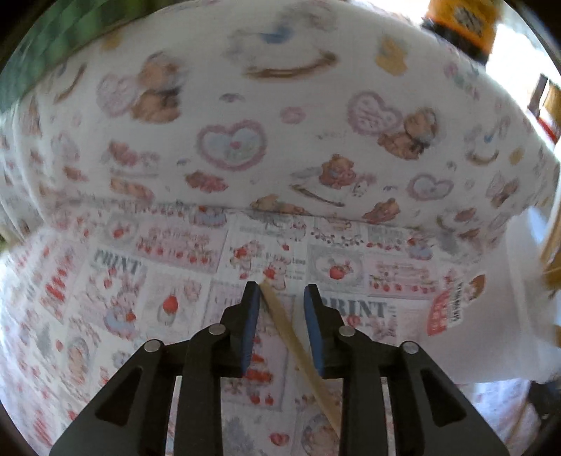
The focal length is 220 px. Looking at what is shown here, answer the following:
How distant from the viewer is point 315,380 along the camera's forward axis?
10.2cm

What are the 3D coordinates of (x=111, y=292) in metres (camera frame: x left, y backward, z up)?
(0.122, -0.117, -0.042)

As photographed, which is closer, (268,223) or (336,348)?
(336,348)

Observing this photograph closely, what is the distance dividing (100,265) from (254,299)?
13.0 cm

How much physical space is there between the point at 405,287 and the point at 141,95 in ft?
0.67

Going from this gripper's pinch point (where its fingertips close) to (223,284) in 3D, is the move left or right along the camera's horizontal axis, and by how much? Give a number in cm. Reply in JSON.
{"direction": "left", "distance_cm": 3.5}

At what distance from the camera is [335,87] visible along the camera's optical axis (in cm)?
7.7

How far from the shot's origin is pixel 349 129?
0.312 ft

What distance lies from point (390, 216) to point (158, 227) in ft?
0.60

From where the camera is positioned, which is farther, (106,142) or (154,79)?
(106,142)

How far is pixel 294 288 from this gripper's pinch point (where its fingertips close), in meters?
0.01

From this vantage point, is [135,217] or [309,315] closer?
[309,315]

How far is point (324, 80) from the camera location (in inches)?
2.94

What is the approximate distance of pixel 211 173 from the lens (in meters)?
0.12

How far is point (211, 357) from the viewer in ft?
0.21

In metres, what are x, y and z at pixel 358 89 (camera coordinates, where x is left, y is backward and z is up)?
(-0.035, -0.076, 0.065)

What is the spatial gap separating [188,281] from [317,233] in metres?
0.10

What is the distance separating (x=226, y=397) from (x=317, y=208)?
5.38 inches

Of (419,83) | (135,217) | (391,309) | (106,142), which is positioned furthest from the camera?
(135,217)

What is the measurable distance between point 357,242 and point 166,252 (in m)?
0.14

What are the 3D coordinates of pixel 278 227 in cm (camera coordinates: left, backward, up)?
(0.1, -15.7, 0.5)

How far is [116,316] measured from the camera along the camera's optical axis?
4.27 inches

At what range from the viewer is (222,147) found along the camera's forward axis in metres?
0.11

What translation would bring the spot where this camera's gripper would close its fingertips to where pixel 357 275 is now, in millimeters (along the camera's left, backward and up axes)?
(-54, -11, 6)

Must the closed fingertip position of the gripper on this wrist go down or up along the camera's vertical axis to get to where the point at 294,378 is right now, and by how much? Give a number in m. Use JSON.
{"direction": "down", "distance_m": 0.047}

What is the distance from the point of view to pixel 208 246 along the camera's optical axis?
145 mm

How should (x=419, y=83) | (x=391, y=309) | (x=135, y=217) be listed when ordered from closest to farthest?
(x=419, y=83) → (x=391, y=309) → (x=135, y=217)
